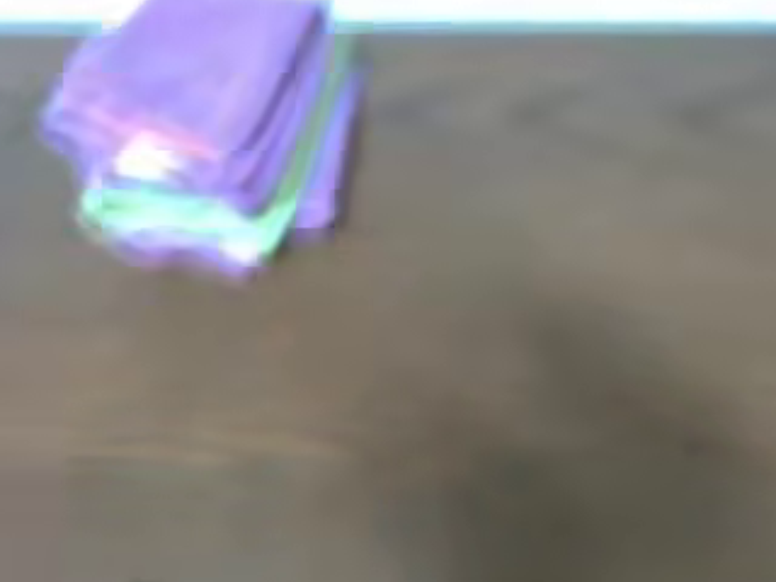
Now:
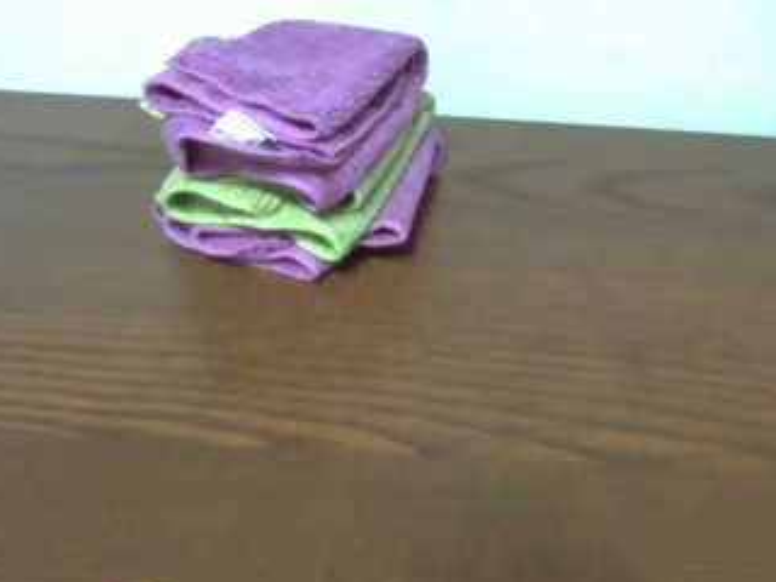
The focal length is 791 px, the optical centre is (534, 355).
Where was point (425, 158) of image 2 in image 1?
[345, 108]
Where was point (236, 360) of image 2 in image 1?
[192, 372]
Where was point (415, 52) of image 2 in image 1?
[316, 14]
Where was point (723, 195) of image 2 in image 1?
[650, 111]
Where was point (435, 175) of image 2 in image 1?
[358, 121]
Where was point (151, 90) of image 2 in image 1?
[53, 118]
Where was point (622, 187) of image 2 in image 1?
[547, 111]
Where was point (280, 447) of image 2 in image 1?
[245, 466]
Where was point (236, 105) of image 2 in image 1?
[139, 130]
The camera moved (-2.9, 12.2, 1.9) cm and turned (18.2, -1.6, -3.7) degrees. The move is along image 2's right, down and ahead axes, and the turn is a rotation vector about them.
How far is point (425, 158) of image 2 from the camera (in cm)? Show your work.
Same point in image 1: (345, 108)
Lens distortion: small
Without the rotation = (345, 108) rotated by (-18.2, 1.6, 3.7) degrees = (384, 357)
Disparity in y = 357 - 158 = 199 px
Pixels from centre = 357 - 355 = 2 px
Depth = (focal length * move down - pixels from centre * move ahead) / disparity = (791 * 12.2 - 2 * 1.9) / 199 = (9650.2 - 3.8) / 199 = 9646.4 / 199 = 48.5 cm
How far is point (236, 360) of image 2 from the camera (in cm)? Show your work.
Same point in image 1: (192, 372)
Lens distortion: small
Without the rotation = (192, 372) rotated by (-18.2, 1.6, 3.7) degrees = (191, 609)
Disparity in y = 609 - 360 = 249 px
Pixels from centre = 609 - 355 = 254 px
Depth = (focal length * move down - pixels from centre * move ahead) / disparity = (791 * 12.2 - 254 * 1.9) / 249 = (9650.2 - 482.6) / 249 = 9167.6 / 249 = 36.8 cm
